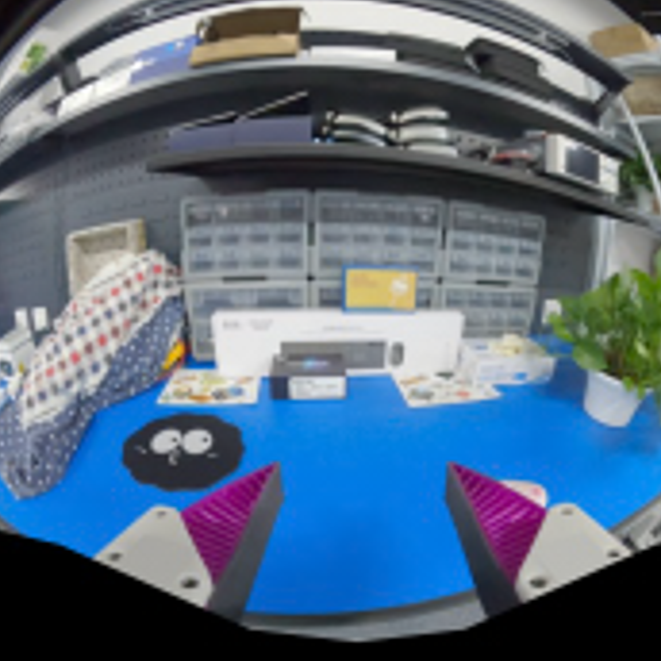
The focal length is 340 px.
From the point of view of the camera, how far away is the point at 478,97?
603 mm

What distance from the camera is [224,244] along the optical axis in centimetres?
69.4

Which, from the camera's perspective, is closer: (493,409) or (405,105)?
(493,409)

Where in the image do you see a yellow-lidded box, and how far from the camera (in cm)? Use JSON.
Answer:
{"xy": [382, 290], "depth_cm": 67.2}

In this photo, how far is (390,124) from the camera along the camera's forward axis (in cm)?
60.0

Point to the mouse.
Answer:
(524, 489)

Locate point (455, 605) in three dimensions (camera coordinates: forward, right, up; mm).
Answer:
(254, 130, -304)

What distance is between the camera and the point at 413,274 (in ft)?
2.185

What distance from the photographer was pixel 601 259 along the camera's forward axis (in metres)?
0.875

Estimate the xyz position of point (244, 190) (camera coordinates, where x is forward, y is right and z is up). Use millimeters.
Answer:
(802, -230, 363)

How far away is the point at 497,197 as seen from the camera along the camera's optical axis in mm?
829

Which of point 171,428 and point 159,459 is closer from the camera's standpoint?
point 159,459

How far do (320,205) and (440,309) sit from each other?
0.361 metres

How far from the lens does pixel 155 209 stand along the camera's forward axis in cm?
79.8

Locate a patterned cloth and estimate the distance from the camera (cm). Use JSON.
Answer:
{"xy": [74, 351], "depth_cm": 50.4}

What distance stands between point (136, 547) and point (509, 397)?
0.708m

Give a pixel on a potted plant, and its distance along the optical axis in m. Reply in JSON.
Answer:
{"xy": [639, 340], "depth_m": 0.381}

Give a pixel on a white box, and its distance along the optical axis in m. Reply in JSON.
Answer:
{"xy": [313, 382], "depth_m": 0.628}

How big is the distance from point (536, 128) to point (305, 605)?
1180 millimetres

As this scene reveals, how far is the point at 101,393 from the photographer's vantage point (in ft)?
1.833

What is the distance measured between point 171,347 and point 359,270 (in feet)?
1.479

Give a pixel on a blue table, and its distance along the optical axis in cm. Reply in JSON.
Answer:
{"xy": [370, 486], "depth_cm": 42.1}

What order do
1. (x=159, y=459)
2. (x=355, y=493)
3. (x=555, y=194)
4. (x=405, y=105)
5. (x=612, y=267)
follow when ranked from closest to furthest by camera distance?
(x=355, y=493) → (x=159, y=459) → (x=555, y=194) → (x=405, y=105) → (x=612, y=267)
